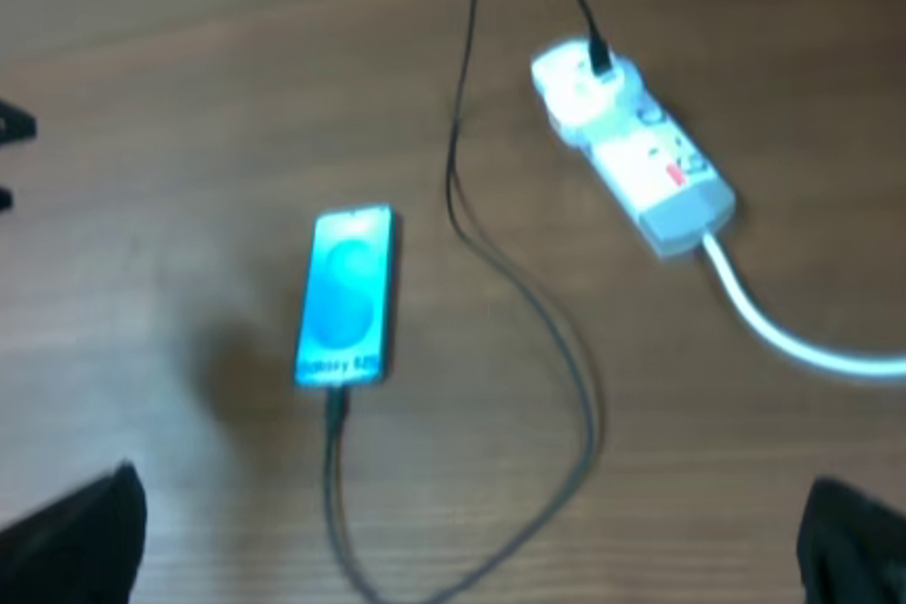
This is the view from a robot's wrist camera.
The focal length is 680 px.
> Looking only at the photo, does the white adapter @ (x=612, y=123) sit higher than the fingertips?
Yes.
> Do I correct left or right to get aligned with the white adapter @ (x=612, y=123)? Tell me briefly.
Pretty sure it's right.
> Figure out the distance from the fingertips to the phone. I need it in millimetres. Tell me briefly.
445 mm.
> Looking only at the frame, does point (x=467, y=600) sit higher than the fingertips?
No.
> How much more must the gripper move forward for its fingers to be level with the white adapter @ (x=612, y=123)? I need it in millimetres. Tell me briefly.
434 mm from the fingertips.
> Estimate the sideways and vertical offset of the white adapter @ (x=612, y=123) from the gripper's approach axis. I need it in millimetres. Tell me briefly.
The gripper should go 101 mm right and 48 mm down.
